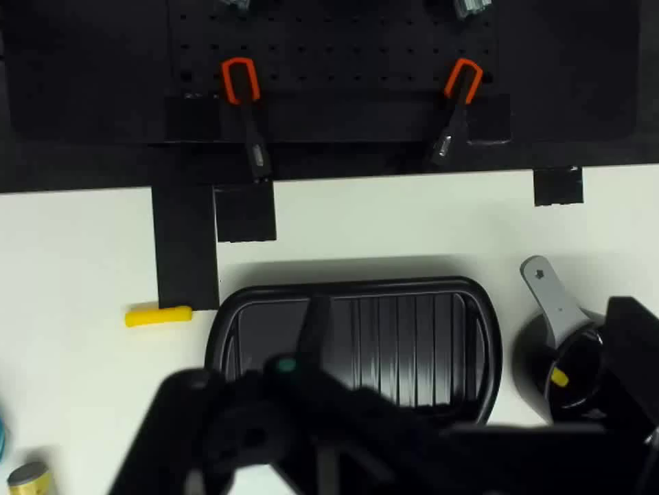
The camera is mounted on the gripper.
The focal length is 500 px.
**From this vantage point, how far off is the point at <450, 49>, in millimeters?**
472 millimeters

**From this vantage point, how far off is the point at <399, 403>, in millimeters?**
475 millimeters

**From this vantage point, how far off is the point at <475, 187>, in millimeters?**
456 millimeters

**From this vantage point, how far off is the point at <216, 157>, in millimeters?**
502 millimeters

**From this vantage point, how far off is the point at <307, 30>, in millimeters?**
464 millimeters

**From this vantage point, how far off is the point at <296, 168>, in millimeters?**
498 millimeters

